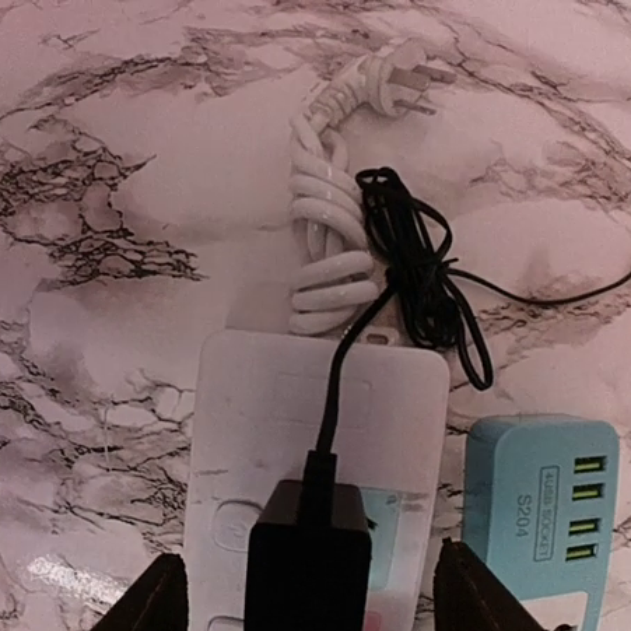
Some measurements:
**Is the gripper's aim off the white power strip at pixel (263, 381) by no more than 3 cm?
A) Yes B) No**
A)

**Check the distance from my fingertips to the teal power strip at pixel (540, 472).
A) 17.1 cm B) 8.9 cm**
B)

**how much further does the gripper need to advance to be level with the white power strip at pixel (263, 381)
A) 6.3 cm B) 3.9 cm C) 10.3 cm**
A)

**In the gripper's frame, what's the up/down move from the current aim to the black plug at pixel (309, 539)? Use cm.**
0.9 cm up

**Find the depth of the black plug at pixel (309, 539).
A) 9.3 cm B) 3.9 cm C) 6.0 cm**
A)

